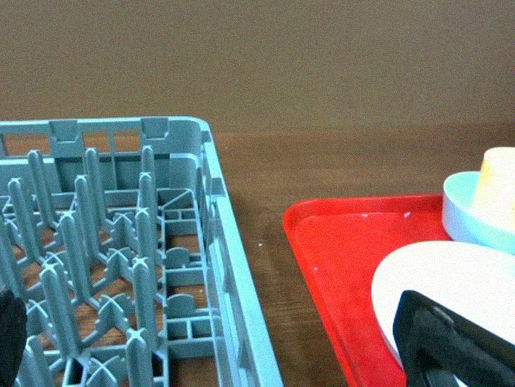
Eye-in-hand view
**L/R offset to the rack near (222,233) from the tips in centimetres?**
right 0.7

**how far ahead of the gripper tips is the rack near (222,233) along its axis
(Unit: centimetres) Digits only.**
11.6

